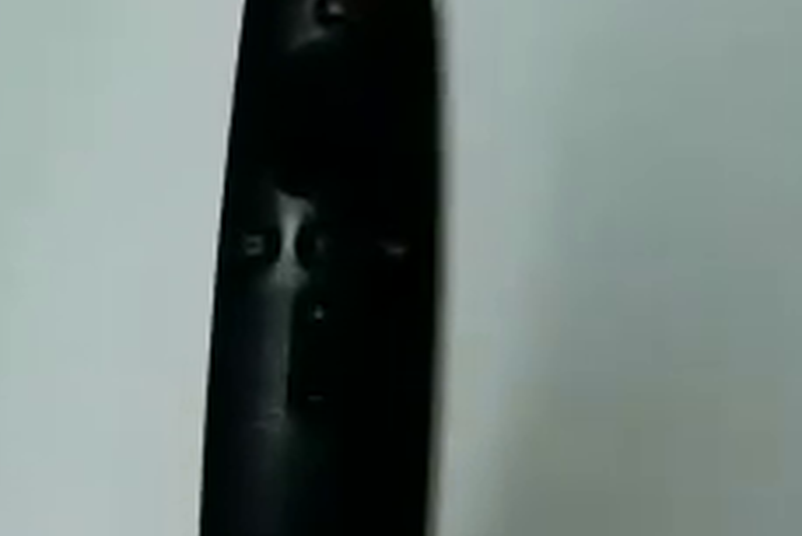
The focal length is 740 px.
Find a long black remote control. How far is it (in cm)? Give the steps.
Location: (323, 327)
Opposite edges: (214, 334), (435, 341)
Span in pixels = sqrt((435 - 214)**2 + (341 - 334)**2) = 221 px
Real span ~ 3.6 cm
Distance = focal length * real span / span in pixels = 740 * 3.6 / 221 = 12.1 cm
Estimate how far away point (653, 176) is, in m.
0.147
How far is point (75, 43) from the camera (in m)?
0.160
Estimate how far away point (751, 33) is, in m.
0.154
